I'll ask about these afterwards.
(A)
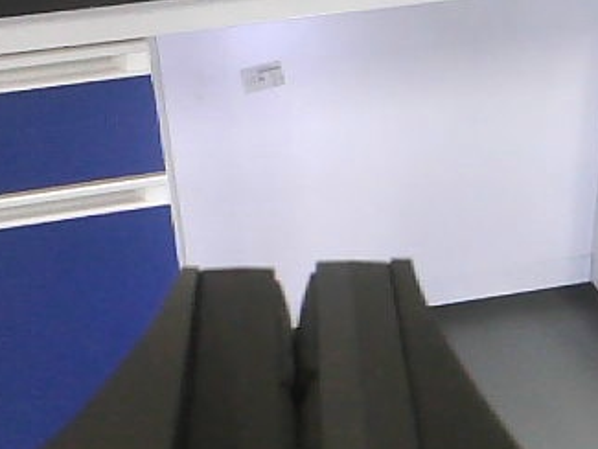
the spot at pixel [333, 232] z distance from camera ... 1.4 m
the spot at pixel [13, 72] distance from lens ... 0.8 m
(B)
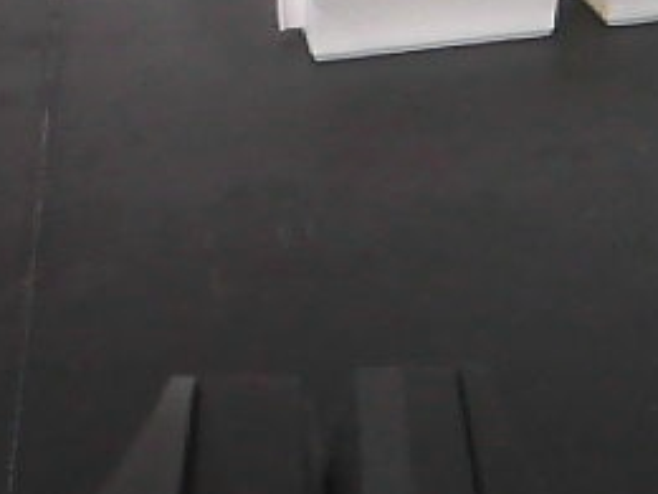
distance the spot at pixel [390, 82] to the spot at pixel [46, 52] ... 0.2 m
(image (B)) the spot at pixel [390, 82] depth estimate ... 0.6 m
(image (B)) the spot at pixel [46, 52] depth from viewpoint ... 0.7 m
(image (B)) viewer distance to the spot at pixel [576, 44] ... 0.7 m
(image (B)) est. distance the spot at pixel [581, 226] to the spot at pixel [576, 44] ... 0.2 m
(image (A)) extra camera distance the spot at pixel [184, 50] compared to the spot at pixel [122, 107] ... 0.4 m
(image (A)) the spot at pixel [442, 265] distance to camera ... 1.5 m
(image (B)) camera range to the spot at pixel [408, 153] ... 0.6 m
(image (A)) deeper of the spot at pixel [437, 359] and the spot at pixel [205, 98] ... the spot at pixel [205, 98]
